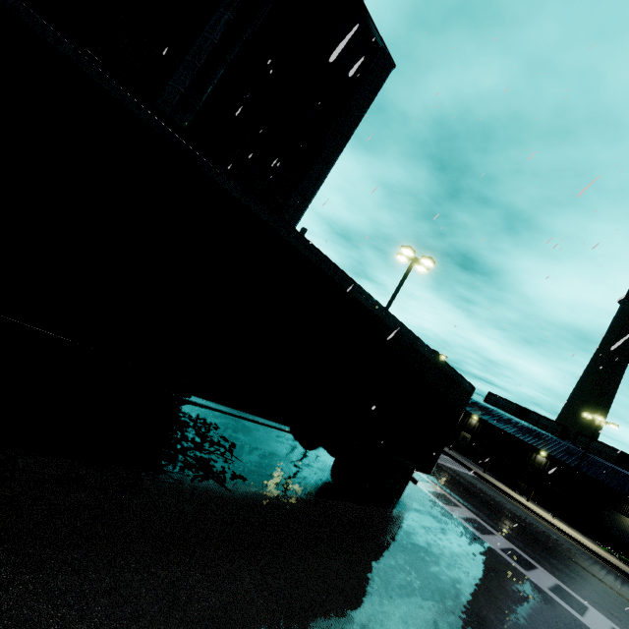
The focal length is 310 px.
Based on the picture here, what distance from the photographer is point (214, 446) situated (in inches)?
240

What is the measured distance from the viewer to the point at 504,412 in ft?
161

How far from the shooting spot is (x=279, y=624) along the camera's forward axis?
128 inches

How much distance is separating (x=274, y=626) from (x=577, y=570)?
723 inches

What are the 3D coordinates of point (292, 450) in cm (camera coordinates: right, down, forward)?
(-58, 358, 827)

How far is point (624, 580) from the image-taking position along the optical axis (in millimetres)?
19125

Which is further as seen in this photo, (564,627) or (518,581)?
(518,581)

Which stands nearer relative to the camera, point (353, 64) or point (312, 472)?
point (312, 472)

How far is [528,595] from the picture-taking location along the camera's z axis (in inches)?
313

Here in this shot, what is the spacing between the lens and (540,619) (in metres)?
6.95

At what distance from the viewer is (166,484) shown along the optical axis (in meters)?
4.32

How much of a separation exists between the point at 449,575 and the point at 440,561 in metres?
0.40

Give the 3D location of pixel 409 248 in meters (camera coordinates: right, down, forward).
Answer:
(5.30, -3.71, 17.58)

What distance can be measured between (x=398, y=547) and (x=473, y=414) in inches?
1712

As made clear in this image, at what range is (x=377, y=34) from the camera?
43.1 ft

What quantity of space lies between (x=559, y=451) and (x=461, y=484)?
2884 cm

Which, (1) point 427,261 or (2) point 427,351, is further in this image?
(1) point 427,261

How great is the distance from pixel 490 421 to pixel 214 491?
47.2m

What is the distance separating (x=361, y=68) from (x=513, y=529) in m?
21.9

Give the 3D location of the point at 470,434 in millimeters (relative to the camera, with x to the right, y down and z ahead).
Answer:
(23945, 18507, 48344)

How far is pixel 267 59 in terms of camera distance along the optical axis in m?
11.1

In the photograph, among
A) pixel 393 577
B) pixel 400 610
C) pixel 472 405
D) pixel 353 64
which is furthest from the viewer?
pixel 472 405

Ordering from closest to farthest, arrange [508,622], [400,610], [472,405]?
[400,610] → [508,622] → [472,405]
